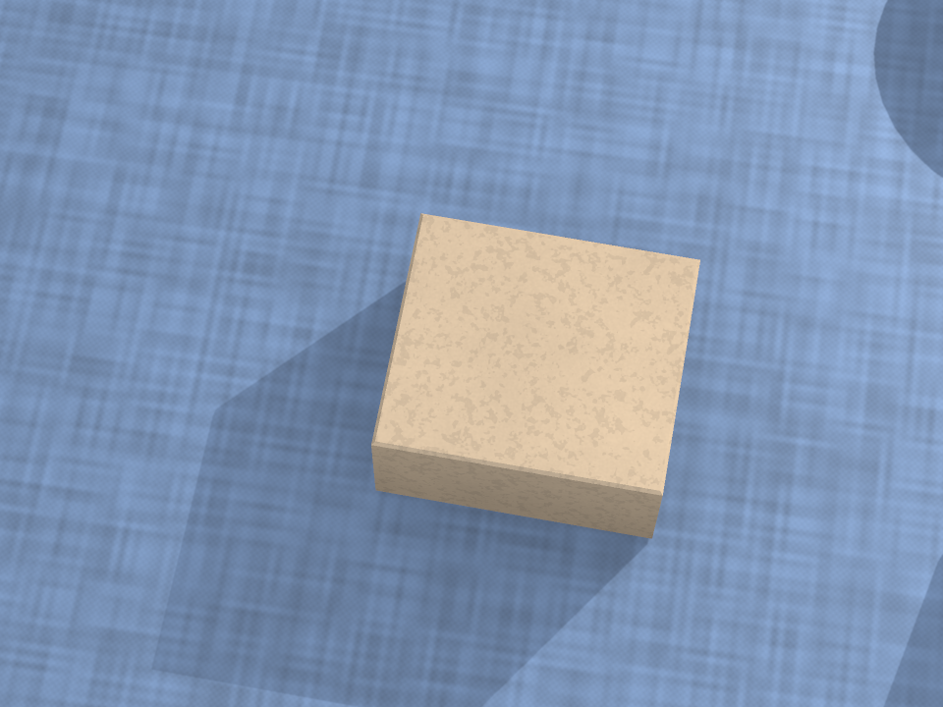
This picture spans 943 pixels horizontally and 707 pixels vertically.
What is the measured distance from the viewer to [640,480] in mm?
543

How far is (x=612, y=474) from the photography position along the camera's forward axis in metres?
0.543

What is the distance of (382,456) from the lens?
1.811 feet

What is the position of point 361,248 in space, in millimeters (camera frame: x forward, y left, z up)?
(603, 28, 27)

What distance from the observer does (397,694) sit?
1.827 ft

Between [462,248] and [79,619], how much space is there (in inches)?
5.10

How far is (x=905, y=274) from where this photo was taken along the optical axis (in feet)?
1.971

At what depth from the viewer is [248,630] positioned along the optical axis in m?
0.563

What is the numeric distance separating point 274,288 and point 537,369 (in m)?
0.083

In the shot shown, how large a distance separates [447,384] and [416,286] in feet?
0.088

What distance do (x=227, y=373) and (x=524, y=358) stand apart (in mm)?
82

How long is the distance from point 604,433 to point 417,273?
0.199 feet

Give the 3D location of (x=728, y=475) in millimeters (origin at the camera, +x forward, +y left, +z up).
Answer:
(579, -64, -31)

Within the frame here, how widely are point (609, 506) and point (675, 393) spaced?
31mm

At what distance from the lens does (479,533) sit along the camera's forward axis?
22.55 inches

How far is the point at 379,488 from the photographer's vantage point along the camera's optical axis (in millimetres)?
574

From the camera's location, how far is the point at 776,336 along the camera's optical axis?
0.594 metres

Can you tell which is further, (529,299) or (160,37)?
(160,37)

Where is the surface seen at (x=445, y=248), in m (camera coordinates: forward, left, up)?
(0.565, 0.006, 0.025)

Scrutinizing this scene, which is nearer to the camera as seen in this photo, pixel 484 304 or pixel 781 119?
pixel 484 304

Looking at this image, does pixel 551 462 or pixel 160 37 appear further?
pixel 160 37
